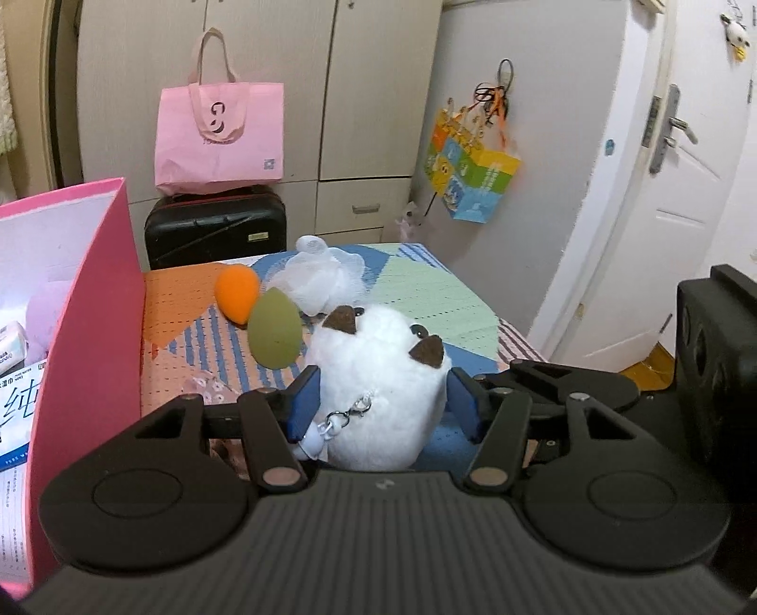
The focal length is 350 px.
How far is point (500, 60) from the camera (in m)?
0.740
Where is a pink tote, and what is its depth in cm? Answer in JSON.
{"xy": [220, 136], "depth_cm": 70.5}
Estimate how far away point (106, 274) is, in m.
0.160
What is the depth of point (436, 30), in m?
0.889
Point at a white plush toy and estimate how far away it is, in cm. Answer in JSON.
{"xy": [379, 379], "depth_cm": 14.2}
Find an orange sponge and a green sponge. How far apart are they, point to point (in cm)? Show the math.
Orange sponge: pixel (237, 293), depth ≈ 25.8 cm
Green sponge: pixel (275, 333), depth ≈ 23.1 cm
Gap in the image plane ≈ 4.8 cm
Depth gap = 25.8 - 23.1 = 2.7 cm
Distance = √(gap in the image plane² + depth gap²) = √(4.8² + 2.7²) = 5.5 cm
